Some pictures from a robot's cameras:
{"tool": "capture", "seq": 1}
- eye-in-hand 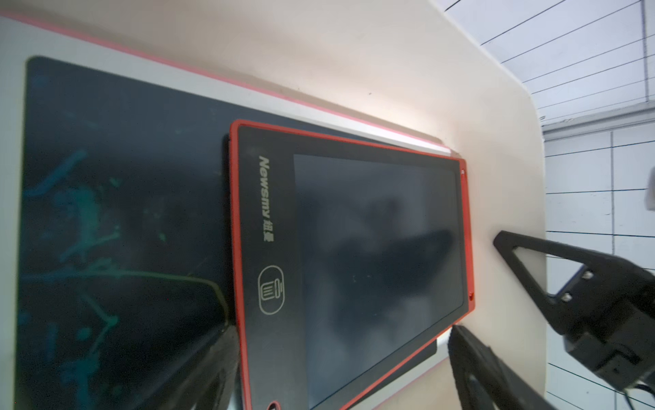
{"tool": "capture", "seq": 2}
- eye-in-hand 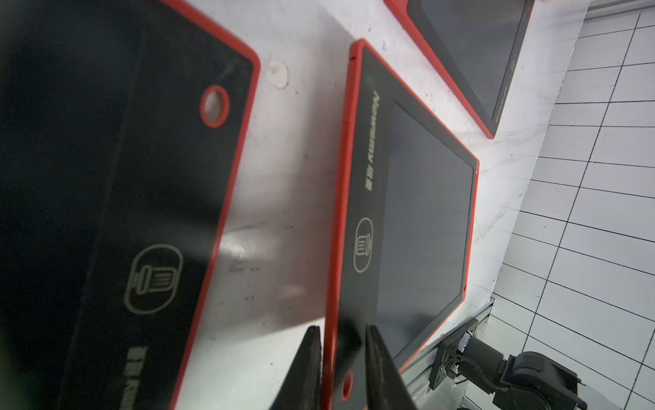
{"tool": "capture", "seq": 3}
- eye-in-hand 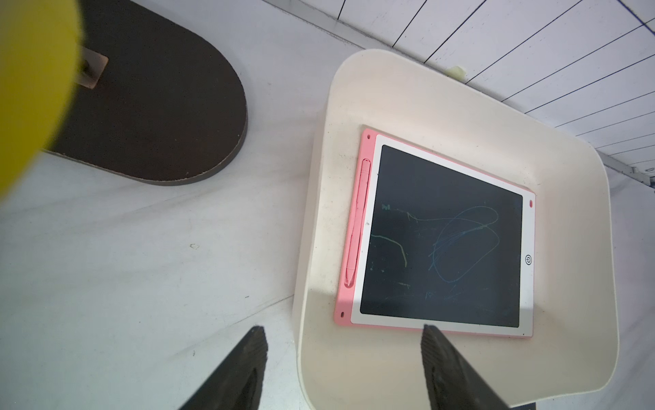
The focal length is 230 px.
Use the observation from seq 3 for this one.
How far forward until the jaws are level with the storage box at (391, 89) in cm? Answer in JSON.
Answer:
{"value_cm": 17.7}
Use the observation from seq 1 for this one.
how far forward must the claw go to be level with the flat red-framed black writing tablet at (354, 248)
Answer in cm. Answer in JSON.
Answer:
{"value_cm": 5.2}
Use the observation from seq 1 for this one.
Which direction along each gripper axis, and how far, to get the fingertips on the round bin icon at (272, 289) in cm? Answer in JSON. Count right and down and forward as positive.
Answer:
{"right_cm": -3.1, "down_cm": -0.6, "forward_cm": 1.8}
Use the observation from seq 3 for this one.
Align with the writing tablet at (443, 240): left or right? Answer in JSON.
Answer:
{"value": "right"}
